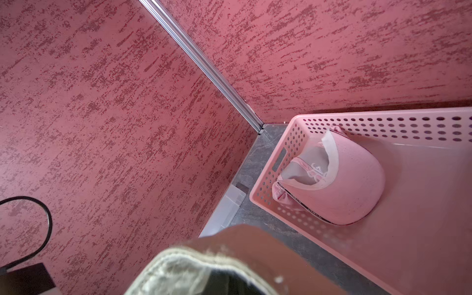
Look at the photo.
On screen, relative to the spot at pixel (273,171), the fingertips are lower.
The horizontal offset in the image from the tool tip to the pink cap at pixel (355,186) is 23.7 centimetres right.
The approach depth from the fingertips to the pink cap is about 19.5 centimetres.
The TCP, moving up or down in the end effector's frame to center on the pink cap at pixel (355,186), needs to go 12.6 centimetres down.
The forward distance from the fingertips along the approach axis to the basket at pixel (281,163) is 31.7 centimetres.
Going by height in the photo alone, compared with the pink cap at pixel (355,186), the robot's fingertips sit lower.
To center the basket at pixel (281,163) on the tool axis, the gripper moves 12.7 centimetres right and 15.6 centimetres down.
